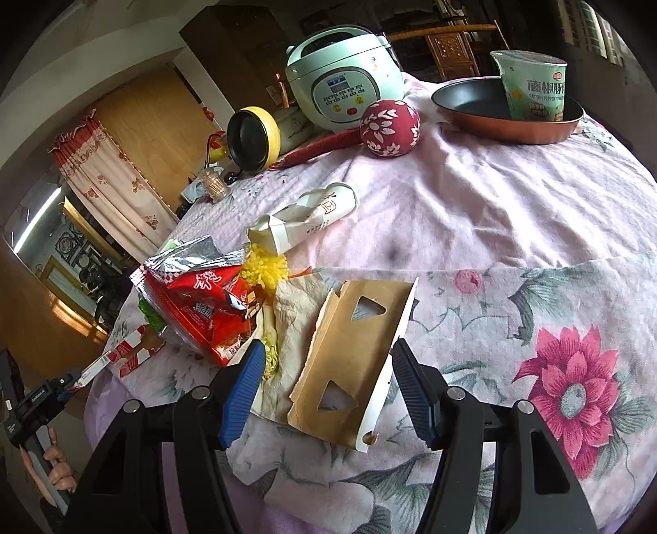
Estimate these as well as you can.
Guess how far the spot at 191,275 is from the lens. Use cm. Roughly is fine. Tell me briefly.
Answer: About 14 cm.
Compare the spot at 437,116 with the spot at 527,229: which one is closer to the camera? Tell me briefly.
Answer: Going with the spot at 527,229.
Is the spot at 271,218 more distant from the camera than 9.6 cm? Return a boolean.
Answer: true
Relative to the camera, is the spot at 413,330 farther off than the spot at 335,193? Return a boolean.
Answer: false
